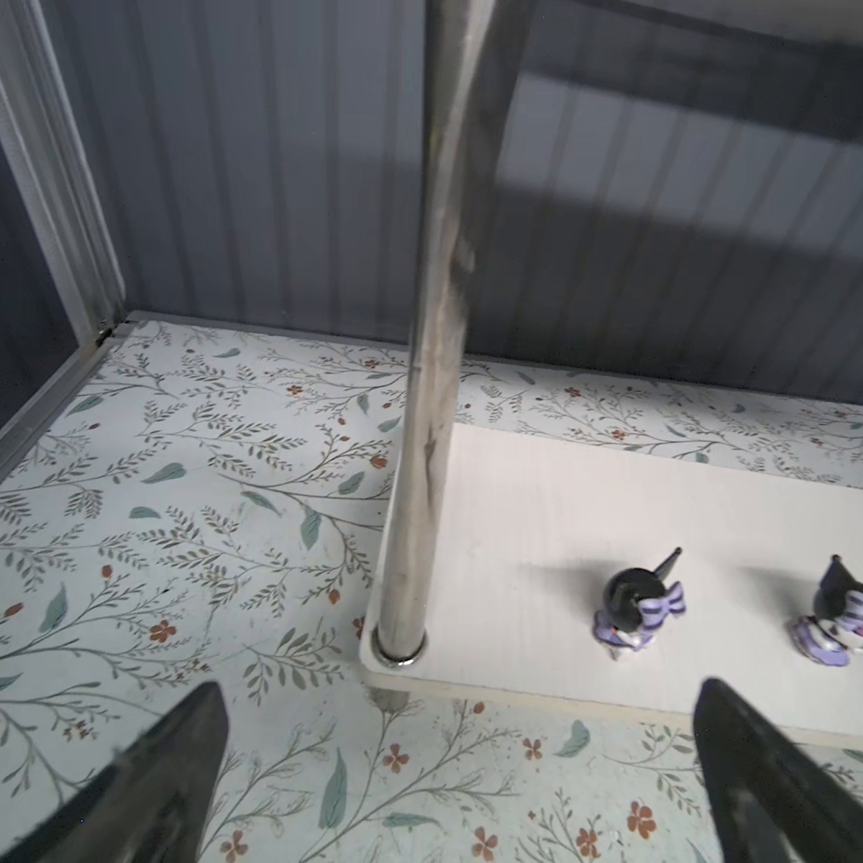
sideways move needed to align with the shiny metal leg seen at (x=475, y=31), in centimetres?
right 0.5 centimetres
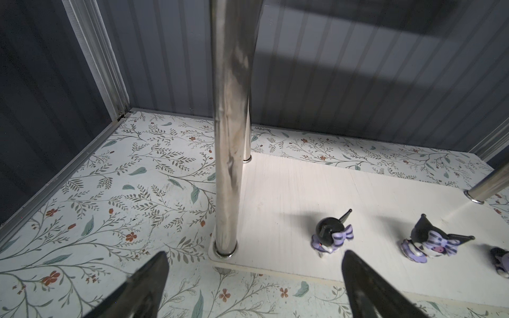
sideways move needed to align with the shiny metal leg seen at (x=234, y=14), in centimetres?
left 0.7 centimetres
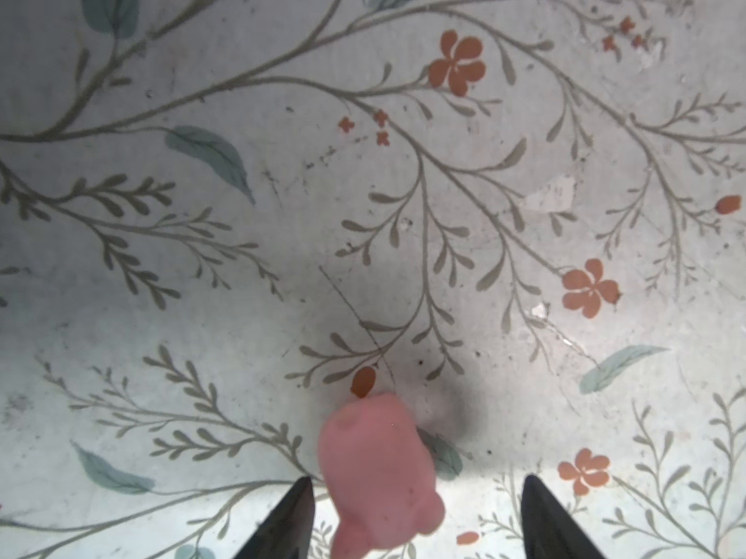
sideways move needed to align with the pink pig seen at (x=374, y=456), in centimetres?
left 1.1 centimetres
